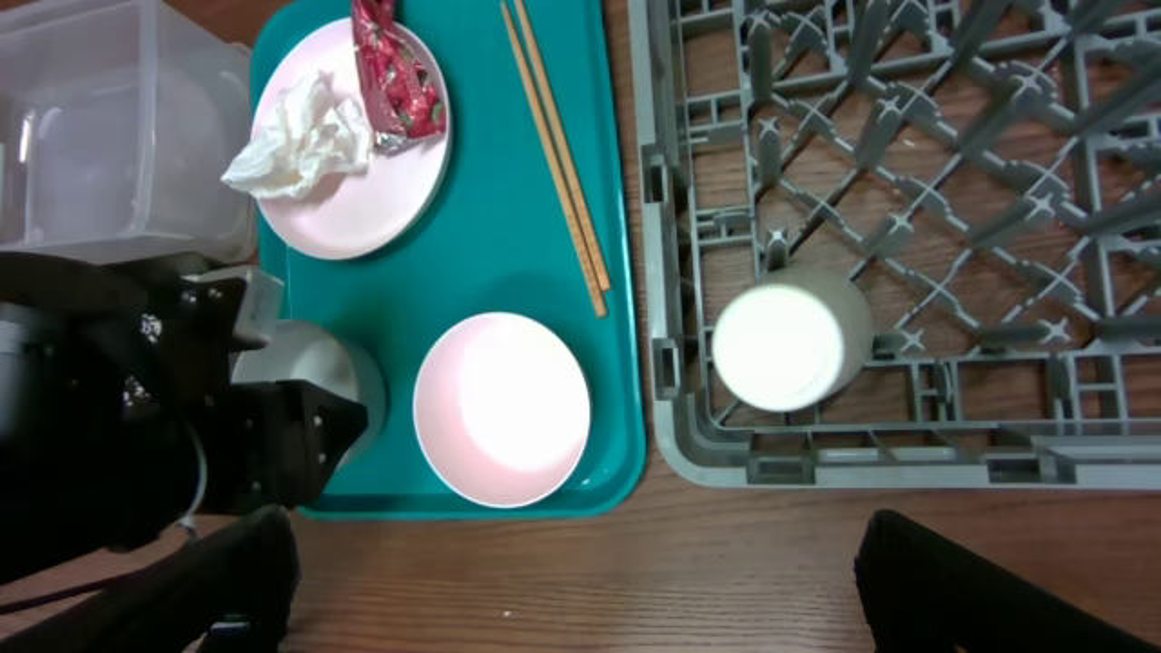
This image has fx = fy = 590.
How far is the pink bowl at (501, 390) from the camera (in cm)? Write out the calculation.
Physical size ≈ 12.0 cm
Edges: (502, 314), (502, 506)
Apparent size = 506 − 314 = 192 px
Depth = focal length × physical size ÷ apparent size = 590 × 12.0 ÷ 192 = 36.9 cm
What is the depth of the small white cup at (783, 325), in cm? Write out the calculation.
Physical size ≈ 5.5 cm
Edges: (757, 286), (830, 394)
Apparent size = √((830 − 757)² + (394 − 286)²) = 130 px
Depth = focal length × physical size ÷ apparent size = 590 × 5.5 ÷ 130 = 25.0 cm
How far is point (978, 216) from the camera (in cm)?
32.1
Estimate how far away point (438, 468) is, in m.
0.377
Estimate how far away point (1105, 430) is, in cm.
28.9
